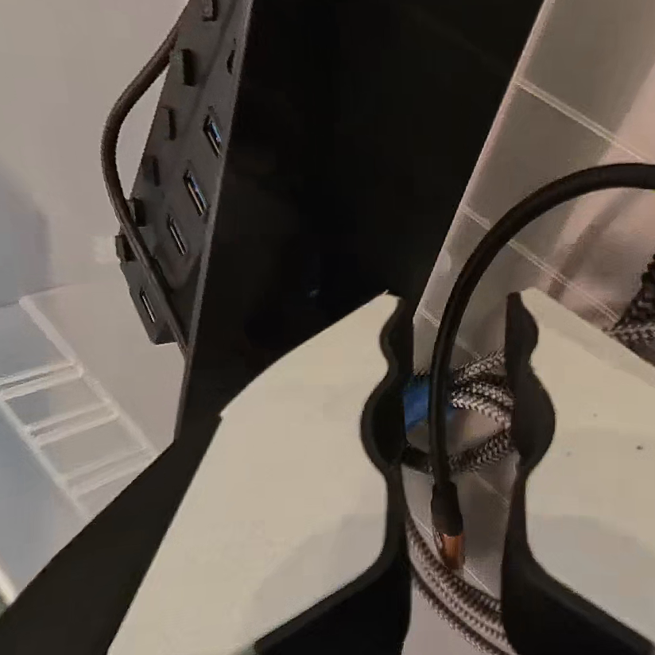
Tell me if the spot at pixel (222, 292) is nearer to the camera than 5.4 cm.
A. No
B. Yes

A.

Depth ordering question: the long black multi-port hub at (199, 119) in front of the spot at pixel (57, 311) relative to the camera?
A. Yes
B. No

A.

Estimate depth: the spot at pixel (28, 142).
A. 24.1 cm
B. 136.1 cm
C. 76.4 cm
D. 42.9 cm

A.

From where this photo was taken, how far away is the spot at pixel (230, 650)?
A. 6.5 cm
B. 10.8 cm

A.

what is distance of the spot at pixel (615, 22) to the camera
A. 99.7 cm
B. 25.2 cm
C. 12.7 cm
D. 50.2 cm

C.

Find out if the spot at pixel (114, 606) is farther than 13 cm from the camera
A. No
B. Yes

A.

